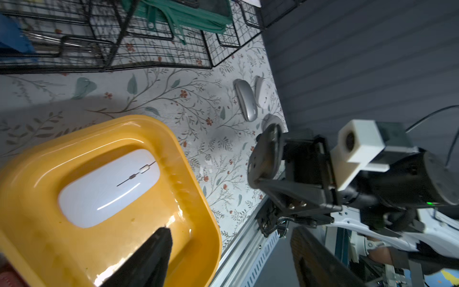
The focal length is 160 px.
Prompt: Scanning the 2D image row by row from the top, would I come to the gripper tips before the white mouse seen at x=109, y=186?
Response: No

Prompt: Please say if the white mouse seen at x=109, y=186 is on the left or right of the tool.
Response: Left

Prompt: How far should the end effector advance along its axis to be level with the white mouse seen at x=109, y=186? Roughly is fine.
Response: Around 3 in

